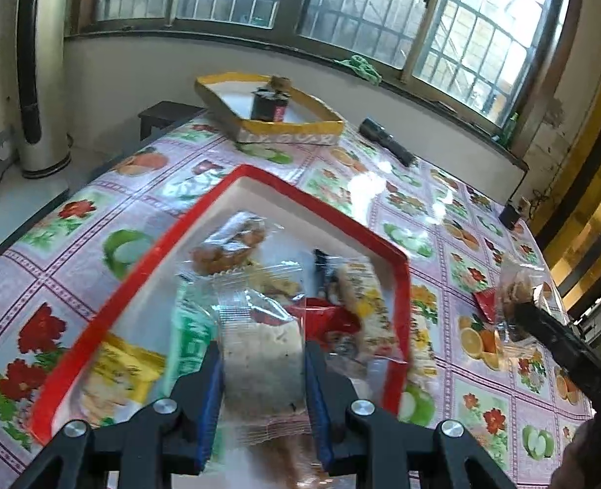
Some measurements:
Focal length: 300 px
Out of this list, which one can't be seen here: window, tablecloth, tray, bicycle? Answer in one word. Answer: Bicycle
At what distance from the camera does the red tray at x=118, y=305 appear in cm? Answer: 16.3 centimetres
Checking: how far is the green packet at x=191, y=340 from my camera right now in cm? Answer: 16.7 centimetres
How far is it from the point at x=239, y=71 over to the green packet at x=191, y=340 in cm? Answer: 139.5 centimetres
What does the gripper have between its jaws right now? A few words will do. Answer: a clear-wrapped whitish snack
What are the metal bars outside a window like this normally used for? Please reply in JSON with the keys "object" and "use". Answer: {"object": "window bars", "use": "keeping intruders out"}
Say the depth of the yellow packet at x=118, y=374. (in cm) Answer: 13.7 centimetres
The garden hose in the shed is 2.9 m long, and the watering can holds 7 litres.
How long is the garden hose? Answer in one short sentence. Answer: The garden hose is 2.9 m long.
